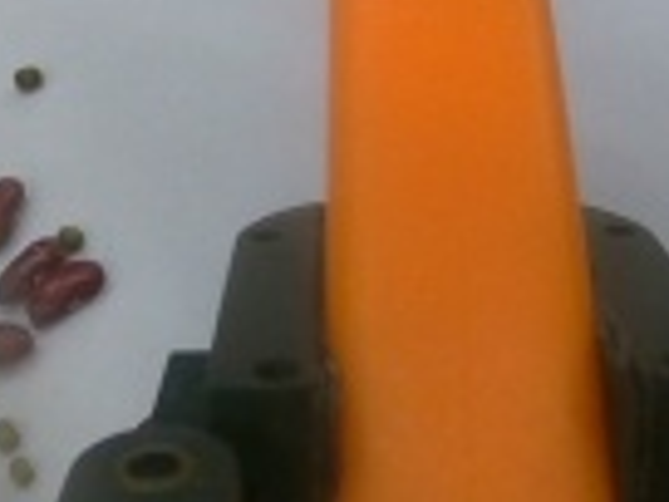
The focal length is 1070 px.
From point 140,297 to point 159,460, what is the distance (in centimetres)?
12.5

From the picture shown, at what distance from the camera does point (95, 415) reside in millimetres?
183

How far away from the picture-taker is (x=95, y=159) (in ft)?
0.700

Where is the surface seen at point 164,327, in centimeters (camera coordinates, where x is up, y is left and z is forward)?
(-1.4, 3.0, 19.1)

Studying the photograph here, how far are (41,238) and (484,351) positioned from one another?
139mm

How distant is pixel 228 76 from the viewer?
22.3 centimetres

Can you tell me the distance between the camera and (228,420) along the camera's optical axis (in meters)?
0.077

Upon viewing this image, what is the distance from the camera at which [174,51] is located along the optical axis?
228 millimetres

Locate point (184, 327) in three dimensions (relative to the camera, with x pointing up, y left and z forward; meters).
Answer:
(-0.013, 0.027, 0.191)

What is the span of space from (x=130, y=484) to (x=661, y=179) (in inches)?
6.09

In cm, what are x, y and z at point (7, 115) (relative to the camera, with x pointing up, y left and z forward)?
(2.8, 6.8, 22.2)

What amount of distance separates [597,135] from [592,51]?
22 mm

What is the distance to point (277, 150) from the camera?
21.1 cm

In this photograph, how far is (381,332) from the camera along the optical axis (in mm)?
81

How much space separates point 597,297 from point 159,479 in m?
0.038

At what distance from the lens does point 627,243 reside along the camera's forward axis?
0.316 feet

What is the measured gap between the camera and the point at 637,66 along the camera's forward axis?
0.217 m
